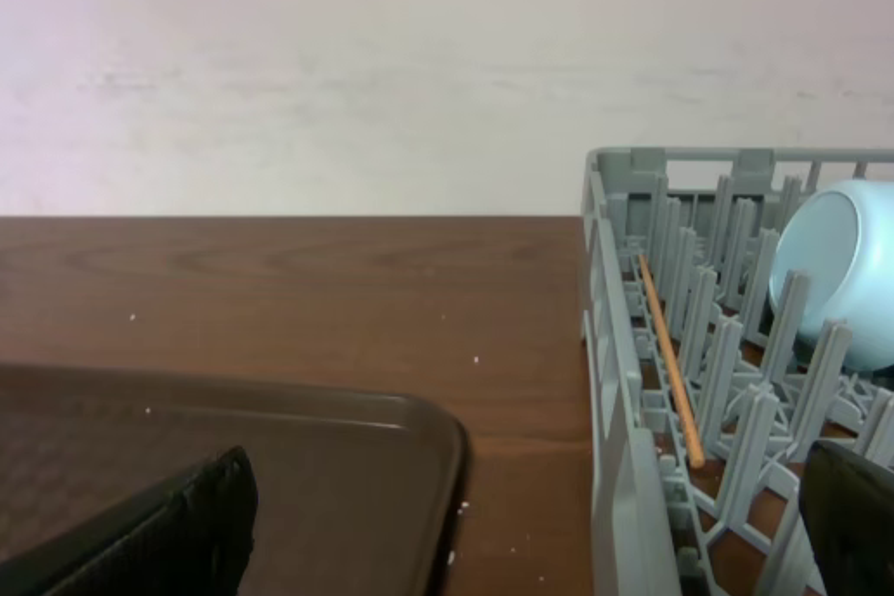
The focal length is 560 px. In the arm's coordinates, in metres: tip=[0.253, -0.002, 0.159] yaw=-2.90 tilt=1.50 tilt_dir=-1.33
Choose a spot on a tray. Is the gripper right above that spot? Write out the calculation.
Tray: pixel (78, 434)
Spot straight below the gripper: below the image
Error right in the image ≈ -0.270 m
Error up in the image ≈ 0.185 m
Image right, in the arm's axes = (cos(yaw), sin(yaw)) = (cos(-2.90), sin(-2.90)) = (-0.971, -0.239)
Image up, in the arm's axes = (-sin(yaw), cos(yaw)) = (0.239, -0.971)
Move = error right · image right + error up · image up = -0.270 · (-0.971, -0.239) + 0.185 · (0.239, -0.971) = (0.306, -0.115) m
Goal = tip + move = (0.253, -0.002) + (0.306, -0.115) = (0.559, -0.117) m
Distance to move = √(0.306² + (-0.115)²) = 0.327 m
Lined up (within 0.02 m)? 0.327 ≥ 0.02, so no
